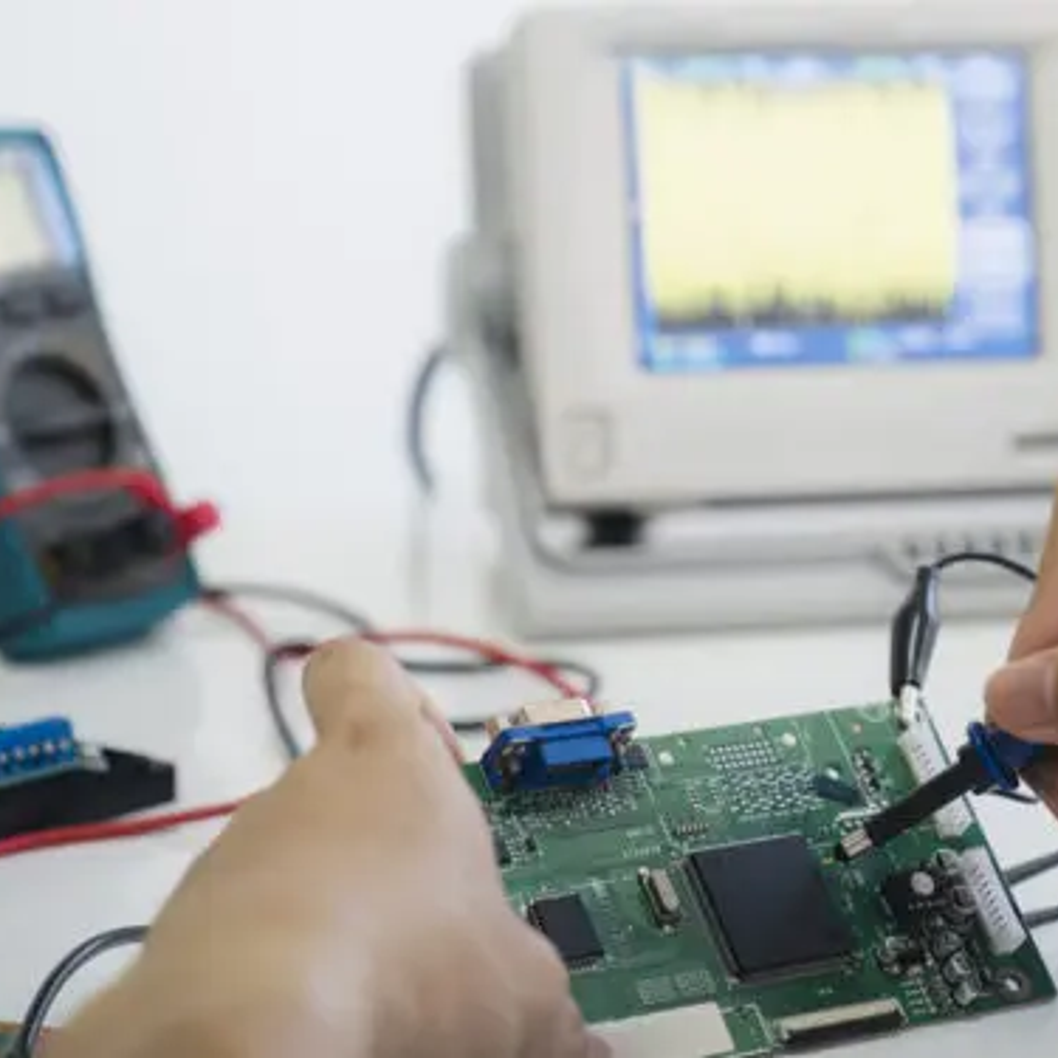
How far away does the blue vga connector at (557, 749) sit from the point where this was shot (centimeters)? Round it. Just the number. 69
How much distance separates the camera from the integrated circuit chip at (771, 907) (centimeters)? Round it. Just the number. 67
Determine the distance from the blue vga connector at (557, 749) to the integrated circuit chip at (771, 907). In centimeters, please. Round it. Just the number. 6
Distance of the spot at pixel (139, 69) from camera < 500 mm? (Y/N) N.
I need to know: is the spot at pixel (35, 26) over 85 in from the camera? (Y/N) N.
